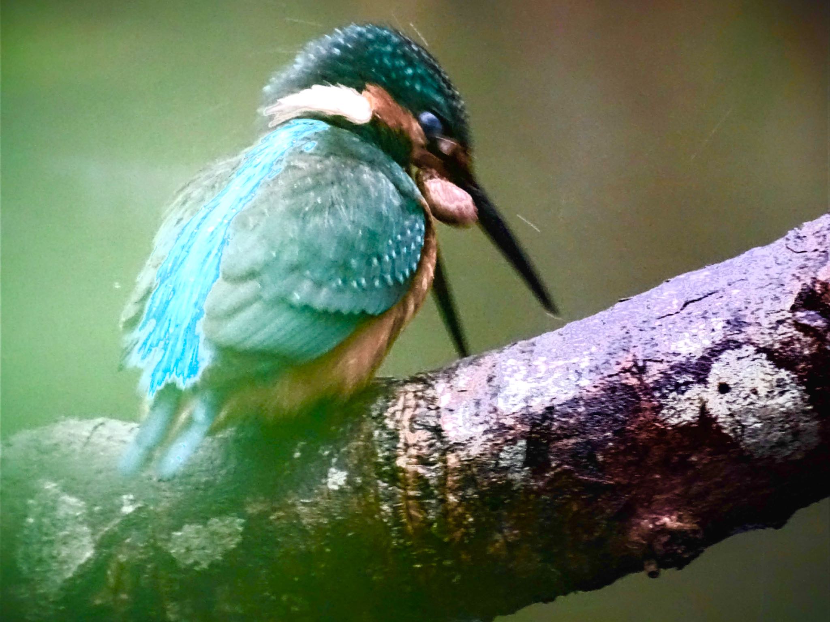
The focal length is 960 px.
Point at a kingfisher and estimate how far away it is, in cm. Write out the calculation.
Pixel: (305, 246)
Opposite edges: (123, 472), (445, 74)
Apparent size = √((445 − 123)² + (472 − 74)²) = 512 px
Physical size ≈ 11.4 cm
Distance from the camera = focal length × physical size ÷ apparent size = 960 × 11.4 ÷ 512 = 21.4 cm
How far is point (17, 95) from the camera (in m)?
0.234
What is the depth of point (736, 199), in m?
0.251
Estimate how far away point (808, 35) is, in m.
0.262
